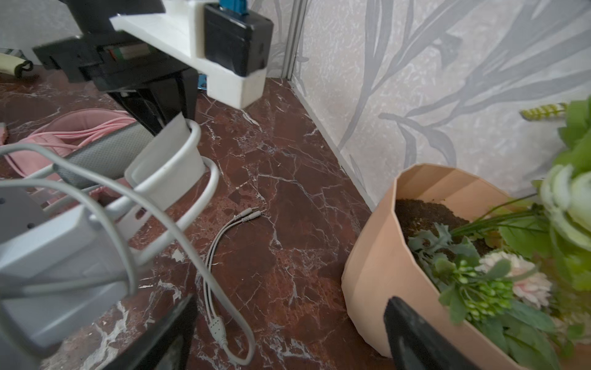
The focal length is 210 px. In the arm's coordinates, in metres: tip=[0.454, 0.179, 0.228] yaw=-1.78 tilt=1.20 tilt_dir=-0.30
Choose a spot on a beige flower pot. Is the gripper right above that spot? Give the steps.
Beige flower pot: at (383, 256)
Where the gripper would land: (245, 355)
Offset right in the picture ≈ 0.112 m
Offset up in the picture ≈ 0.061 m
Picture right, in the arm's axes = (cos(yaw), sin(yaw)) = (cos(-1.78), sin(-1.78)) = (-0.208, -0.978)
Picture up, in the arm's axes = (-sin(yaw), cos(yaw)) = (0.978, -0.208)
Move = offset right × picture right + offset up × picture up = 0.112 × (-0.208, -0.978) + 0.061 × (0.978, -0.208) = (0.036, -0.122) m
Goal = tip + move = (0.454, 0.179) + (0.036, -0.122) = (0.490, 0.057) m
Distance to move = √(0.036² + (-0.122)²) = 0.127 m
Lined up (within 0.02 m)? 0.127 ≥ 0.02, so no
